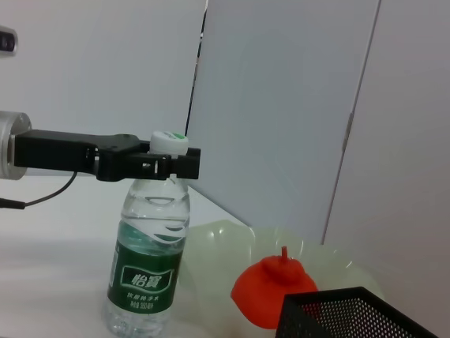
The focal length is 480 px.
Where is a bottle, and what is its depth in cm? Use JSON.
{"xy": [155, 212], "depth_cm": 39.7}
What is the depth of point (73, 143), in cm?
37.2
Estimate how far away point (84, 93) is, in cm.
82.4
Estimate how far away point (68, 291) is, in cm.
47.8
